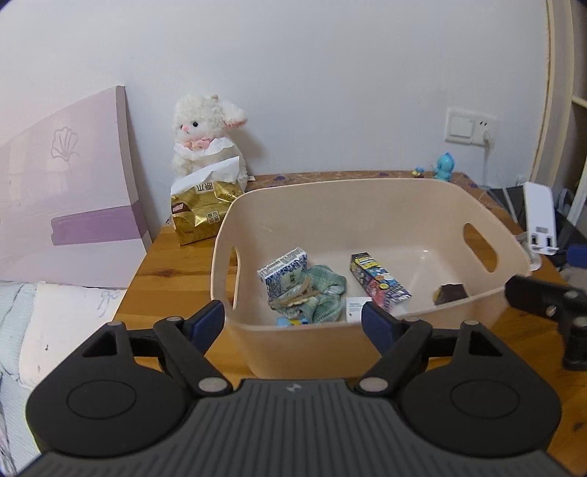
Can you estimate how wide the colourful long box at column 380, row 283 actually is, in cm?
~3.5 centimetres
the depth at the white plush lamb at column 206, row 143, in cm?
~47.5 centimetres
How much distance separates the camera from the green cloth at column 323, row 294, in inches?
~11.3 inches
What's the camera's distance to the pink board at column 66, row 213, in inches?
~22.0 inches
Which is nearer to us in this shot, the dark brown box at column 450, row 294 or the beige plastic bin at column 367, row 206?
the dark brown box
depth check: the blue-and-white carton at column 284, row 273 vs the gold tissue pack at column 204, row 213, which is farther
the gold tissue pack
